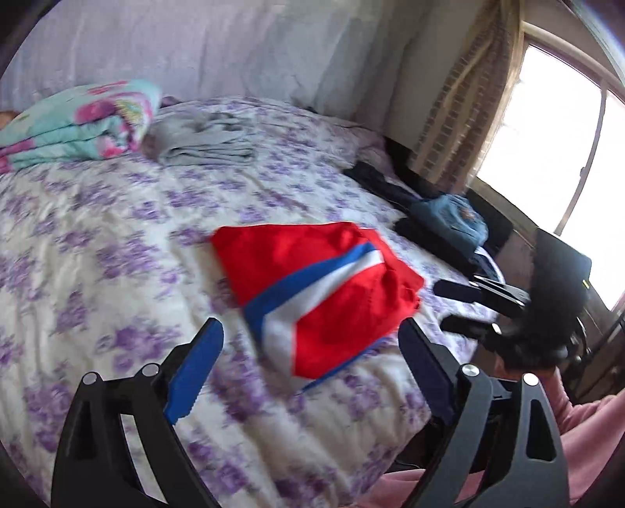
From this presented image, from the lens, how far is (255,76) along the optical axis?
654 mm

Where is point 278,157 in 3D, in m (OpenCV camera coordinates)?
(-0.083, -0.269, 0.602)

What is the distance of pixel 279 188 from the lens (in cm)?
45.2

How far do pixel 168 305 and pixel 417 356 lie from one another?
0.18 metres

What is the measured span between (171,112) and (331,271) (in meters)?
0.71

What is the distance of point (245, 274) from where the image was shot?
0.758ft

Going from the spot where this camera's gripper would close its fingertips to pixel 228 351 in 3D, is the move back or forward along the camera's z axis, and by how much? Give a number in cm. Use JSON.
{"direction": "forward", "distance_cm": 3.7}

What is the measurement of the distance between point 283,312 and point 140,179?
0.987ft

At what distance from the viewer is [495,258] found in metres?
0.80

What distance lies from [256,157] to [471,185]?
0.97m

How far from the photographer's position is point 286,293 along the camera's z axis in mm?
218

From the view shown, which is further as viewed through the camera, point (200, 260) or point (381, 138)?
point (381, 138)

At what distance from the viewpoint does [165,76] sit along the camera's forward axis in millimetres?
510

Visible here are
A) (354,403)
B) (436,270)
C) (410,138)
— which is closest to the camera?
(354,403)

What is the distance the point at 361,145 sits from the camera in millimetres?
923

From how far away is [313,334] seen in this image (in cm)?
20.0

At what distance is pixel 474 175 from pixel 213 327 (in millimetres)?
1123

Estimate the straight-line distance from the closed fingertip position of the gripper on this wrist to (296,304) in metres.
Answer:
0.08

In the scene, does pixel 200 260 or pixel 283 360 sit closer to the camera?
pixel 283 360

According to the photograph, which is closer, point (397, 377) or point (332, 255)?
point (397, 377)

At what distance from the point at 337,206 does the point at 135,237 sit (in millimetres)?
377

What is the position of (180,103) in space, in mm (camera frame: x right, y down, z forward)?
(-435, -520, 603)

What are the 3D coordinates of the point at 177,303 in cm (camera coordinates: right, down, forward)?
(-11.4, 4.0, 18.3)

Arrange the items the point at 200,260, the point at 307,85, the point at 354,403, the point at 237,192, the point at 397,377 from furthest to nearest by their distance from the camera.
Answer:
1. the point at 307,85
2. the point at 237,192
3. the point at 200,260
4. the point at 397,377
5. the point at 354,403

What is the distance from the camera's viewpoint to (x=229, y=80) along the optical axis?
632 millimetres

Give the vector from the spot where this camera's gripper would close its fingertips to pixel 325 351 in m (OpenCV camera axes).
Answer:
(0.014, 0.044, 0.061)

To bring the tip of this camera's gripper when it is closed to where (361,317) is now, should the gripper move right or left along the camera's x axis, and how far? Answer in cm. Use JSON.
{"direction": "right", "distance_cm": 4.8}
